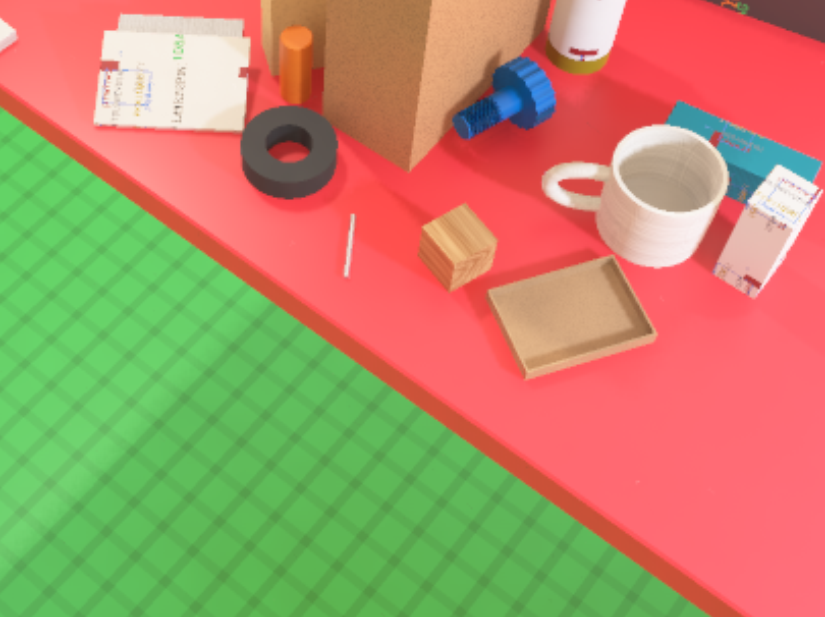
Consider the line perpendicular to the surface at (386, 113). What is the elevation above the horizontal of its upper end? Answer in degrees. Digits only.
0
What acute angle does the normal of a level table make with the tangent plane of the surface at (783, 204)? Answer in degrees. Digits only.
90
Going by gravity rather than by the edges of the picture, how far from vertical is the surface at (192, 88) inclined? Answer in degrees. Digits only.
74
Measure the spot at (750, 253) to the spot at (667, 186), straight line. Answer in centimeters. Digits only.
8.6
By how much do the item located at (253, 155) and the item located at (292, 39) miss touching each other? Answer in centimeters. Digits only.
1.6
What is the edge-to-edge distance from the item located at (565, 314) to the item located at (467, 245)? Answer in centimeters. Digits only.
1.5
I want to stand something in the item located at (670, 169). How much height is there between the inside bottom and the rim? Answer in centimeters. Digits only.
5.1
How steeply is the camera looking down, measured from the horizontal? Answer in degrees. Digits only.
59
